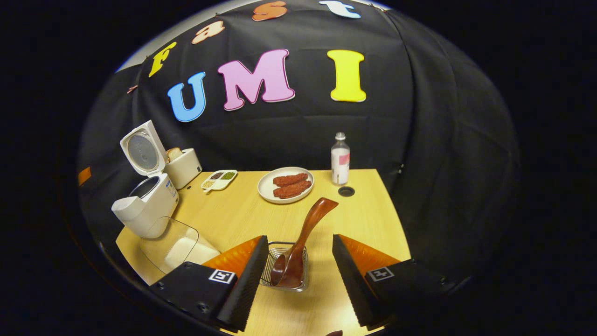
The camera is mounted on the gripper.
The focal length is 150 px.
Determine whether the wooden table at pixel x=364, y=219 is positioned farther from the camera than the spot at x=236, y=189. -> No
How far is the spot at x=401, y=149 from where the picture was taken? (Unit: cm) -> Maybe 65.7 cm.
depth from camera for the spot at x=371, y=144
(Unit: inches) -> Around 26.0 in.
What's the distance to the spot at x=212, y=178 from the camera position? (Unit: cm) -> About 64.0 cm.
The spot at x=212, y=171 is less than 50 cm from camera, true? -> No
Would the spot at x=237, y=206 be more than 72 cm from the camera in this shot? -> No
